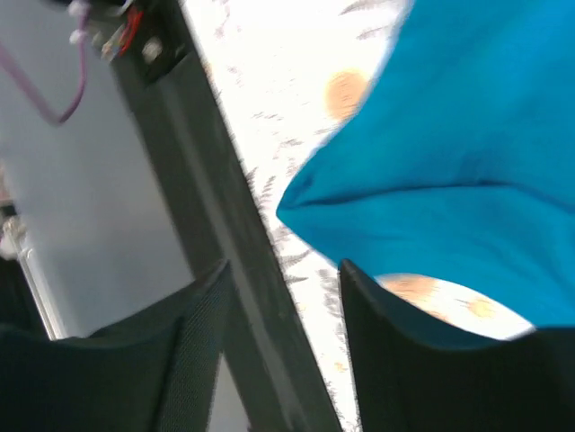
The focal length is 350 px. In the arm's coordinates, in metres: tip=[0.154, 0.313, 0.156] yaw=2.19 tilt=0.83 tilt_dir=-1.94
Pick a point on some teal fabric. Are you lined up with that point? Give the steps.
Teal fabric: at (446, 182)
Spot straight below the gripper: (383, 212)
Offset right in the image ≈ 0.042 m
Offset up in the image ≈ 0.025 m
Image right, in the arm's axes = (cos(yaw), sin(yaw)) = (cos(2.19), sin(2.19)) = (-0.580, 0.814)
Image up, in the arm's axes = (-sin(yaw), cos(yaw)) = (-0.814, -0.580)
Move = offset right × image right + offset up × image up = 0.042 × (-0.580, 0.814) + 0.025 × (-0.814, -0.580) = (-0.045, 0.020) m
New position = tip + move = (0.154, 0.313) + (-0.045, 0.020) = (0.109, 0.333) m
Length of the move = √((-0.045)² + 0.020²) = 0.049 m
Lined up (within 0.02 m)? 0.049 ≥ 0.02, so no
